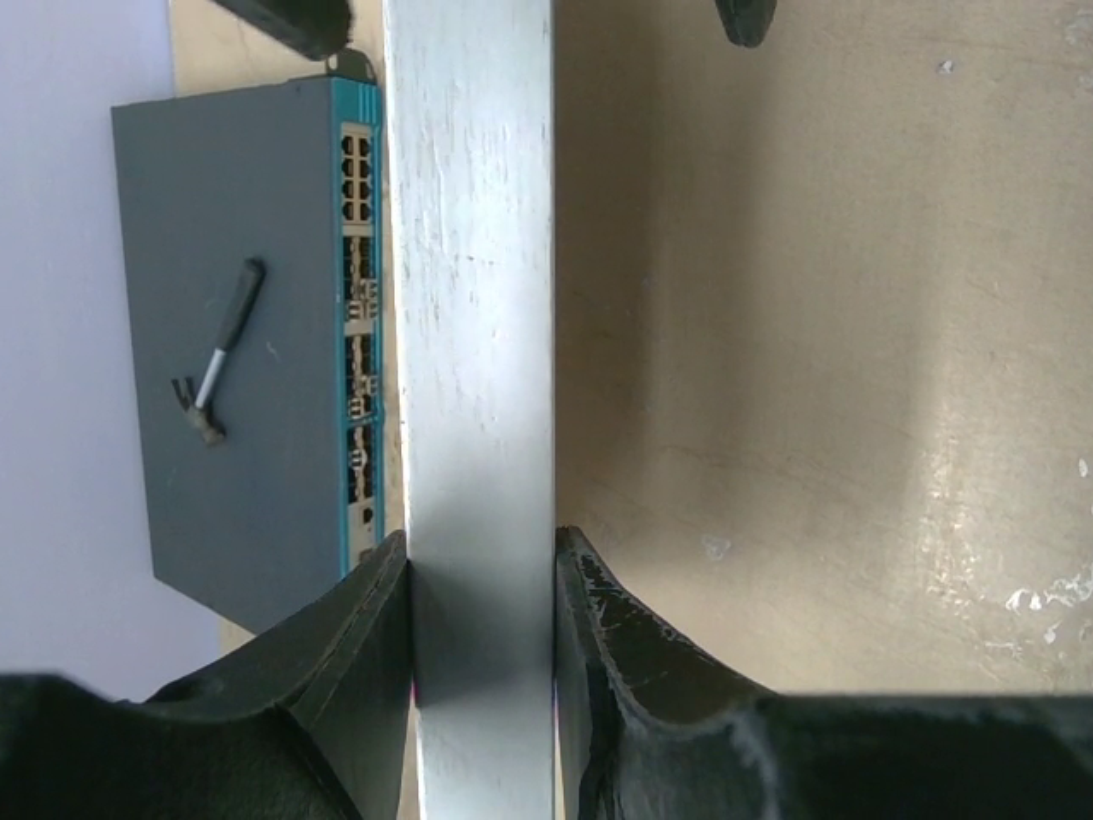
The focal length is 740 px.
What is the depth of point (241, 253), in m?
0.54
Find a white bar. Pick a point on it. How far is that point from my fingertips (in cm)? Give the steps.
Where the fingertips would meet: at (489, 541), depth ≈ 14.8 cm
White bar: at (470, 50), depth ≈ 10.8 cm
Forward = object depth − fingertip depth = 10.8 − 14.8 = -4.0 cm
Right of the fingertips ≈ -0.1 cm
Down from the fingertips ≈ -7.9 cm
Distance = √(forward² + right² + down²) = √((-4.0)² + (-0.1)² + (-7.9)²) = 8.9 cm
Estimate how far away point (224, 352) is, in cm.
56.9
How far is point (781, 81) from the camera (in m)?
0.35
